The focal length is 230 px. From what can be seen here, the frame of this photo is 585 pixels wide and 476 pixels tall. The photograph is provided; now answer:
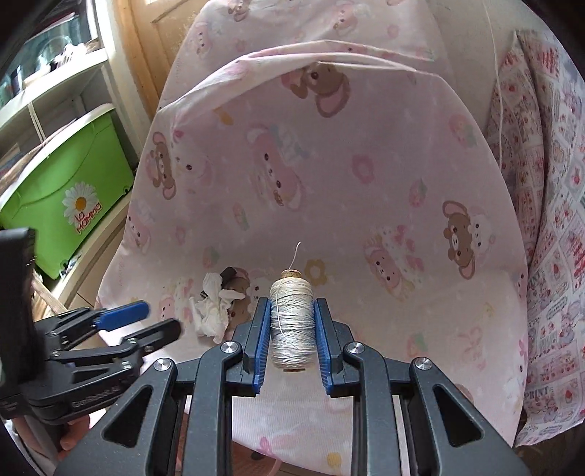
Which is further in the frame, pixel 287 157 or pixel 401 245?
pixel 401 245

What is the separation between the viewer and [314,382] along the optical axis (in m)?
0.168

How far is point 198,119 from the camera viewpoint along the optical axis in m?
0.174

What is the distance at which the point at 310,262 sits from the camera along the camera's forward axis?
257mm

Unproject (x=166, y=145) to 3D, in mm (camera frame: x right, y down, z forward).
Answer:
(-169, -137, 246)

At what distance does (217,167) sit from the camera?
0.759 ft

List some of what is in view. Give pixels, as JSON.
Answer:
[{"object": "thread spool", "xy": [291, 324]}, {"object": "patterned pillow", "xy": [548, 220]}]

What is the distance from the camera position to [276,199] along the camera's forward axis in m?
0.219

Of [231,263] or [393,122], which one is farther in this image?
[231,263]

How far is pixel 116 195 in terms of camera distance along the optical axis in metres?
0.482

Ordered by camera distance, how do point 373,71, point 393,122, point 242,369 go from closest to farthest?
point 242,369, point 373,71, point 393,122

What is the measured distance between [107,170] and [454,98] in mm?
721

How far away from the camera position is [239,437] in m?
0.139

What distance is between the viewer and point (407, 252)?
23.1 centimetres

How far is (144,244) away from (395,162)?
14.14 inches

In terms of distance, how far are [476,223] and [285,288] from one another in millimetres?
223

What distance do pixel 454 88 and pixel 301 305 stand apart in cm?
31.8

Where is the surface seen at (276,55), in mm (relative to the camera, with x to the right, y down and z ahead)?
(-13, -162, 138)
